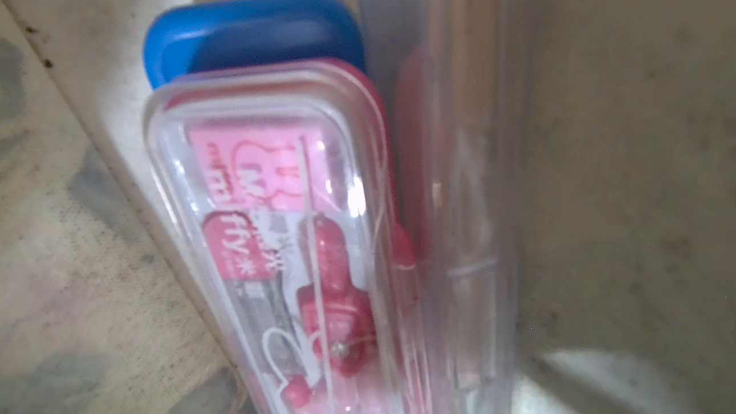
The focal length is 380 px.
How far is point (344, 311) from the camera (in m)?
0.09
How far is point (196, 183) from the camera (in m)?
0.08
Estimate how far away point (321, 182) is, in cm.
7.7
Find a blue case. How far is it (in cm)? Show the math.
Position in the image: (300, 24)
Edges: (144, 45), (359, 29)
Apparent size = sqrt((359 - 144)^2 + (45 - 29)^2) = 216 px
Physical size: about 4.7 cm
Distance = focal length * physical size / apparent size = 380 * 4.7 / 216 = 8.3 cm
